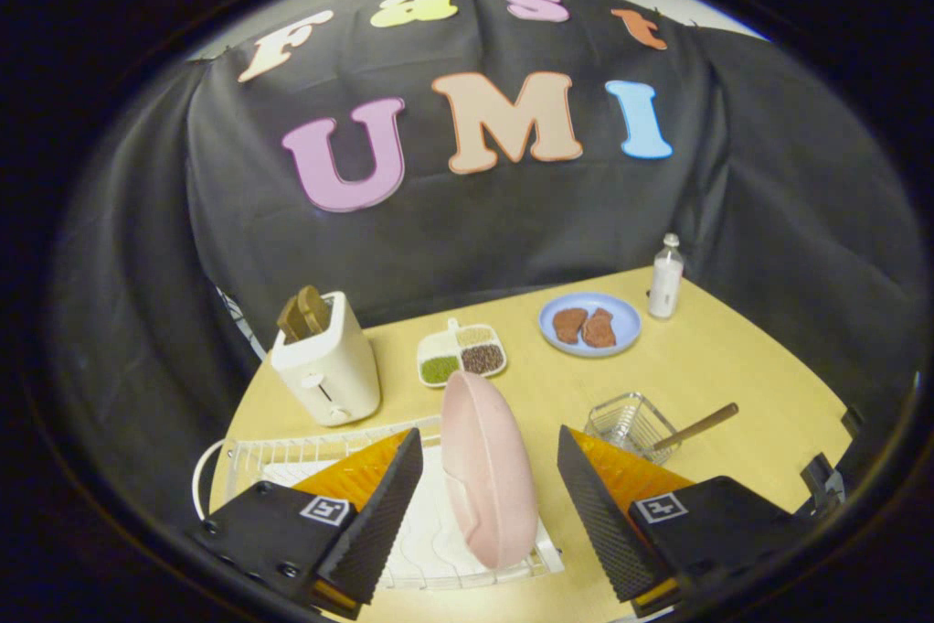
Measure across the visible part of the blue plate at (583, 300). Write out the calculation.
Physical span ~ 21.5 cm
Opposite edges: (539, 324), (641, 324)
Apparent span = 641 - 539 = 102 px
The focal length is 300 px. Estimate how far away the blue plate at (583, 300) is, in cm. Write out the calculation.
Distance = focal length * physical span / apparent span = 300 * 21.5 / 102 = 63.2 cm
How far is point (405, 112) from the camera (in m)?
0.527
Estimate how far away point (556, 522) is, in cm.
25.5
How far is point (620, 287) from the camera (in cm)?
76.9
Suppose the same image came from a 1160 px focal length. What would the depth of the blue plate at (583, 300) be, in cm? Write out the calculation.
Distance = focal length * physical span / apparent span = 1160 * 21.5 / 102 = 244.5 cm
